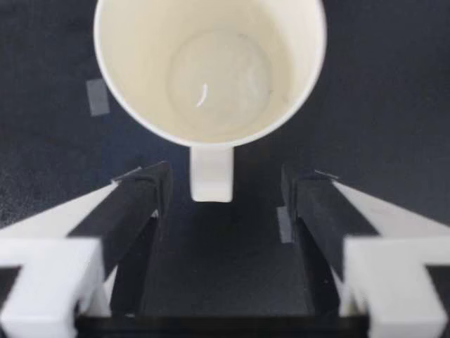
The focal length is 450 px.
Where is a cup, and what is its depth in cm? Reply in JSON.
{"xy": [211, 74], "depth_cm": 23.6}
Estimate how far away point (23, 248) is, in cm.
6.7
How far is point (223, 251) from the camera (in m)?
0.238
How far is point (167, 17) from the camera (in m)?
0.196
